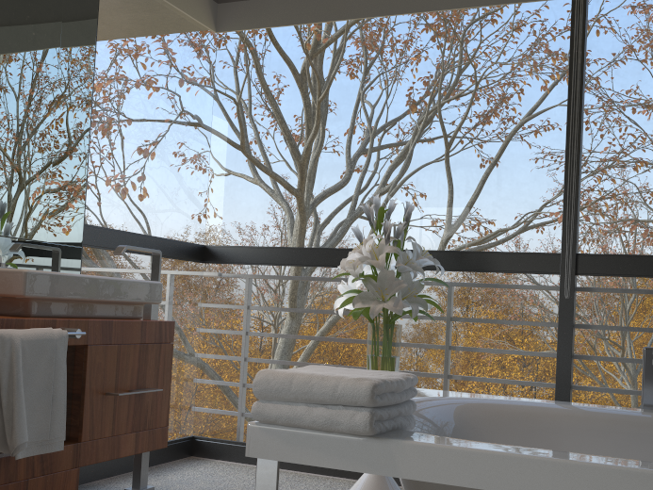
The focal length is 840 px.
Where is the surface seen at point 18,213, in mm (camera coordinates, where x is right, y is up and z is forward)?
(-1124, 115, 3028)

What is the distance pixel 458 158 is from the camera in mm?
5860

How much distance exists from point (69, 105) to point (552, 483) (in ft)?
7.93

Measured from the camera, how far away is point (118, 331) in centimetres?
286

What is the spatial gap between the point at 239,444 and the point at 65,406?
1751mm

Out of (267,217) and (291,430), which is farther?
(267,217)

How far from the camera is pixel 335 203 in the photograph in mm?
6347

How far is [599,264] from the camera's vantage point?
354 centimetres

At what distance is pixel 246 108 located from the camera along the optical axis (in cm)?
2001

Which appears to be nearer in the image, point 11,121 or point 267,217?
point 11,121

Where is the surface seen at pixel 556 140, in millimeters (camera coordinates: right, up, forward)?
(1518, 686, 5585)

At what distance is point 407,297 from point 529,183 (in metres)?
2.54

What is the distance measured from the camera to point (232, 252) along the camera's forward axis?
423 cm

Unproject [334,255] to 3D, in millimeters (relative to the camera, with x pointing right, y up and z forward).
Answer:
(40, -53, 4011)

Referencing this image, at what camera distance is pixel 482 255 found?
374 centimetres

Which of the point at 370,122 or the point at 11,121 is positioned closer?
the point at 11,121

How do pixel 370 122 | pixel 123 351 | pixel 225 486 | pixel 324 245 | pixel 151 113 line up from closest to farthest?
pixel 123 351 < pixel 225 486 < pixel 151 113 < pixel 324 245 < pixel 370 122

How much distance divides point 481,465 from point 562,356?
1.90 m

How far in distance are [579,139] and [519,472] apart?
219 centimetres

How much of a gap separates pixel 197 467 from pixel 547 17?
396 cm

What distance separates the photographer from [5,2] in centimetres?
296

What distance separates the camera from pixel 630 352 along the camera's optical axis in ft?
107

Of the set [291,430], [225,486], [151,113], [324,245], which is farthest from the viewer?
[324,245]
